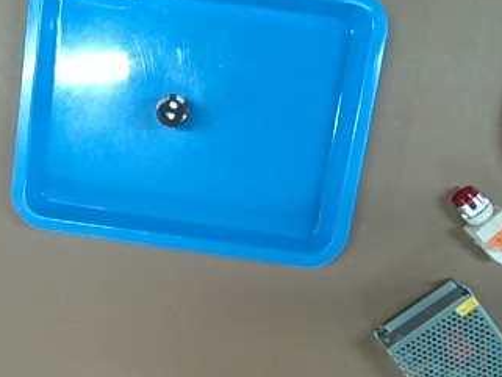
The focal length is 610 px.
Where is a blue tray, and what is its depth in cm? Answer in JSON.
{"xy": [272, 58], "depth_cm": 58.9}
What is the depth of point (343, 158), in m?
0.582
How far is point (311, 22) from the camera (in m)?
0.581
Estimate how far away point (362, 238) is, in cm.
61.7
